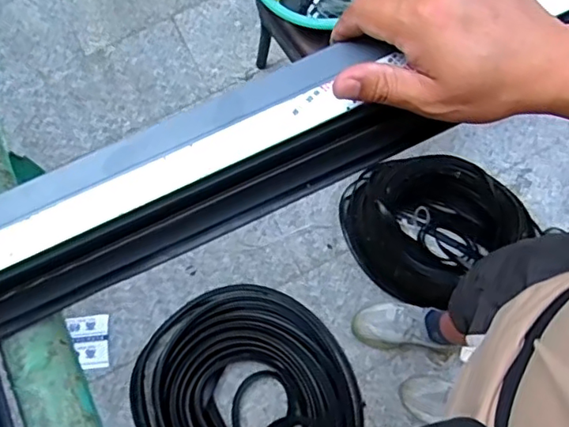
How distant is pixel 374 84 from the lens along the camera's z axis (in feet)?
1.174

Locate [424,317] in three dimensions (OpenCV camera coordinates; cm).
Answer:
(34.0, 25.0, 138.1)

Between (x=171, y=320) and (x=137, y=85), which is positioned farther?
(x=137, y=85)

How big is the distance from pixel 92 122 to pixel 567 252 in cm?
142.0

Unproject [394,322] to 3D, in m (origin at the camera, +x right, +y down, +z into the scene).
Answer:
(0.272, 0.266, 1.409)

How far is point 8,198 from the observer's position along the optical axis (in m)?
0.404

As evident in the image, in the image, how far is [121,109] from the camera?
1.713 m

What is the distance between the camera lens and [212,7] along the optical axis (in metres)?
1.779

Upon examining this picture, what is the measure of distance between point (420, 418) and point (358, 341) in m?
0.233

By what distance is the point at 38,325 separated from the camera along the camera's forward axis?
466 mm

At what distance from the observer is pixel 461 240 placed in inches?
59.83

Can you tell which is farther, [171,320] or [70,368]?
[171,320]

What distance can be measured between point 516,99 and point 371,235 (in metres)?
1.110

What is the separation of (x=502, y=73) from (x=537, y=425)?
0.219m

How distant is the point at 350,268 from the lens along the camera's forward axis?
5.021 feet

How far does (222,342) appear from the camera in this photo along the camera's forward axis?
1474 millimetres

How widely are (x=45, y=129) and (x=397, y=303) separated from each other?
1.136m

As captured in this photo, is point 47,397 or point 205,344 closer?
point 47,397

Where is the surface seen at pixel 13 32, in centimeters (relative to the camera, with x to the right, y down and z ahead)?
(-86.5, -58.1, 183.5)

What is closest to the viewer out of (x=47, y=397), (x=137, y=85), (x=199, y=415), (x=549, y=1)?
(x=549, y=1)

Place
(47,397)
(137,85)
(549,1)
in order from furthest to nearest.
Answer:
(137,85) > (47,397) > (549,1)

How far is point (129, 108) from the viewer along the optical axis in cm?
171.2

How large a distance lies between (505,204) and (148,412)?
41.30 inches
